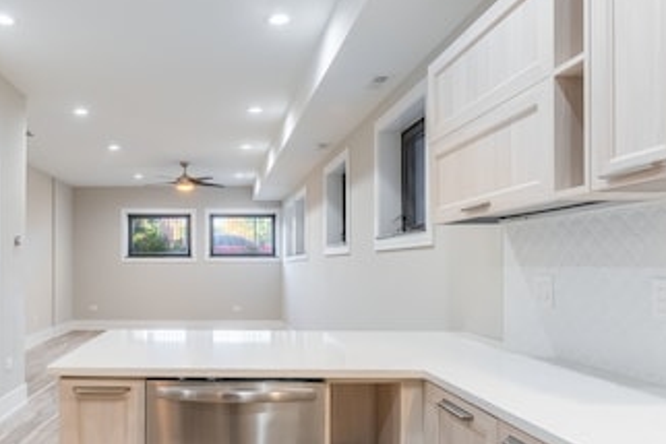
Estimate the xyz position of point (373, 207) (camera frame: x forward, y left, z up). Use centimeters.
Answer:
(471, -26, 10)

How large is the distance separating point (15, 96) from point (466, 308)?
3955 millimetres

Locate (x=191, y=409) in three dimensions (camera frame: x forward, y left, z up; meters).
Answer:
(1.82, 0.47, -0.62)

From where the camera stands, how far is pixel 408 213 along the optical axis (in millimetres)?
4371

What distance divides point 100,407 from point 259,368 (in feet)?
1.82

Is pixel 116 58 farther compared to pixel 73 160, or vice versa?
pixel 73 160

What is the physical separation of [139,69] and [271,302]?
23.3ft

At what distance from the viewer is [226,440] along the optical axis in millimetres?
1843

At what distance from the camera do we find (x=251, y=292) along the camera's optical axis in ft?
35.7

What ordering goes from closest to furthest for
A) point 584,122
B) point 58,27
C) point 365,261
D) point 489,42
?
point 584,122 → point 489,42 → point 58,27 → point 365,261

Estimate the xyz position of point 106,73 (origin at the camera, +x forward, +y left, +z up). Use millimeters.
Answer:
(4422, 1811, 1182)

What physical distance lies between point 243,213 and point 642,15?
9824mm

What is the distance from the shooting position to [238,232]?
433 inches

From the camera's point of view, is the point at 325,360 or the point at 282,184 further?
the point at 282,184

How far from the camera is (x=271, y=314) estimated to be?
10884 mm

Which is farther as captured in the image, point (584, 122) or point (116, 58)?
point (116, 58)

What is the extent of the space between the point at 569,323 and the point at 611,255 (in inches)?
12.6

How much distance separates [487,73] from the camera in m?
2.09

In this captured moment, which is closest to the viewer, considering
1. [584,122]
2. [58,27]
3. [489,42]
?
[584,122]

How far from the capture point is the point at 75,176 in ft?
30.2

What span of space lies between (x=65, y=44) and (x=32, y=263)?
5.33 m

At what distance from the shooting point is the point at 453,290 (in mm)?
3254

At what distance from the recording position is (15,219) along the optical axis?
14.7 ft
